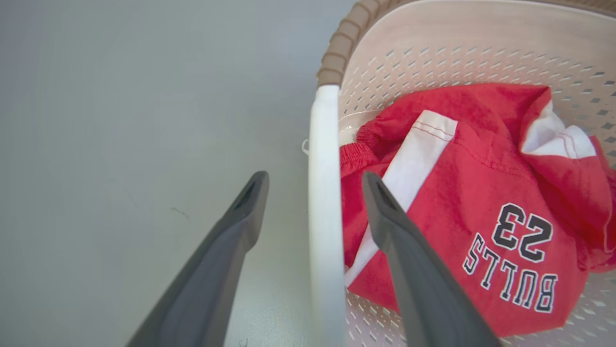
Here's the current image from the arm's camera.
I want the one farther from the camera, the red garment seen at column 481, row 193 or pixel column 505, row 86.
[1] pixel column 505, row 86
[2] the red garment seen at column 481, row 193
1
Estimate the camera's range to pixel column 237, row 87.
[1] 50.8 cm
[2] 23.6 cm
2
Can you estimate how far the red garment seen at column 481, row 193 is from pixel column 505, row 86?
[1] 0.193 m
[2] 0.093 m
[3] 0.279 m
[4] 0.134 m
2
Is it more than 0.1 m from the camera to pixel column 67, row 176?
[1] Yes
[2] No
1
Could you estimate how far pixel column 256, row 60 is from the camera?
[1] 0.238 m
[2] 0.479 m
1
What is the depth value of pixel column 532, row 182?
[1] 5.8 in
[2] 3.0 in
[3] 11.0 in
1
